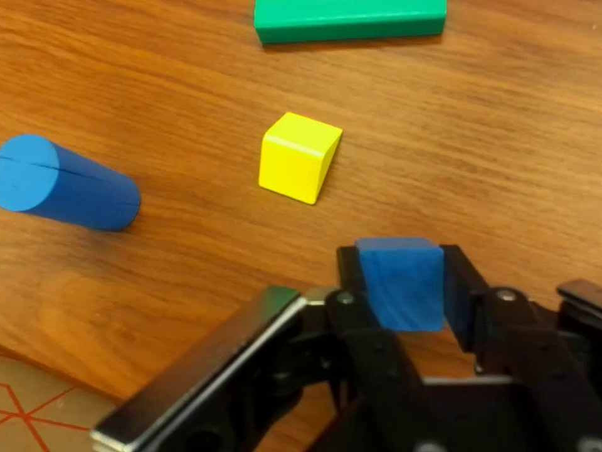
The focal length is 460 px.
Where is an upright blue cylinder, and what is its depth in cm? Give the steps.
Pixel: (67, 184)
Endpoints: (57, 220), (72, 152)
Apparent size = sqrt((72 - 57)**2 + (220 - 152)**2) = 70 px
True size ~ 2.8 cm
Depth = focal length * true size / apparent size = 460 * 2.8 / 70 = 18.4 cm
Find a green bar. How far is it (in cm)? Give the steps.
Pixel: (352, 22)
Endpoints: (253, 22), (444, 22)
Apparent size = 444 - 253 = 191 px
True size ~ 9.0 cm
Depth = focal length * true size / apparent size = 460 * 9.0 / 191 = 21.7 cm
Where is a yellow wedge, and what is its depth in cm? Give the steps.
Pixel: (296, 159)
Endpoints: (281, 194), (308, 118)
Apparent size = sqrt((308 - 281)**2 + (194 - 118)**2) = 81 px
True size ~ 3.8 cm
Depth = focal length * true size / apparent size = 460 * 3.8 / 81 = 21.6 cm
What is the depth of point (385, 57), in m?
0.224
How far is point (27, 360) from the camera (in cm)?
23.0
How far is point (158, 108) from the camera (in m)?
0.237
